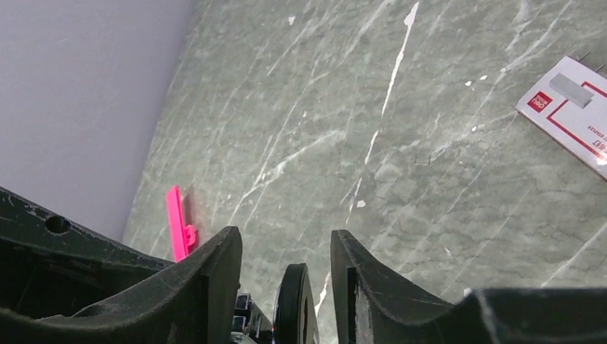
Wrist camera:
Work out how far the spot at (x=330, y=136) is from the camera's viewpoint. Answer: Approximately 0.381 m.
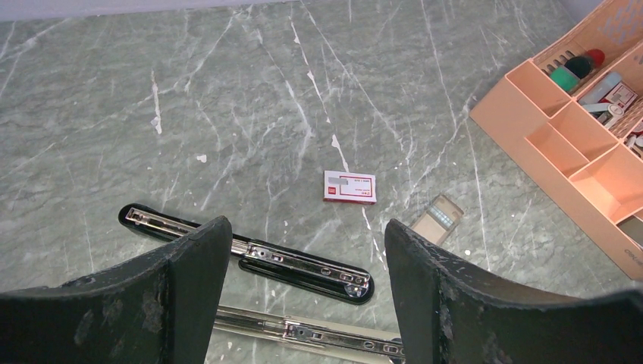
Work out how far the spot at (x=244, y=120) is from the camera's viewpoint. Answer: Approximately 0.449 m.
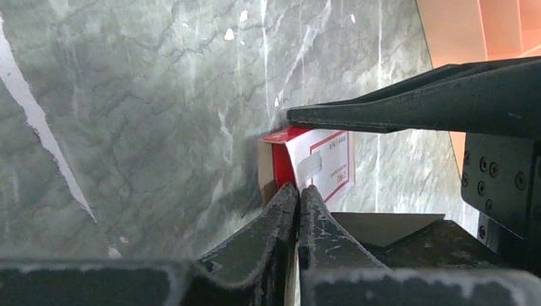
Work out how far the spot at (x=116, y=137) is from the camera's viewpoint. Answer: Approximately 0.119 m.
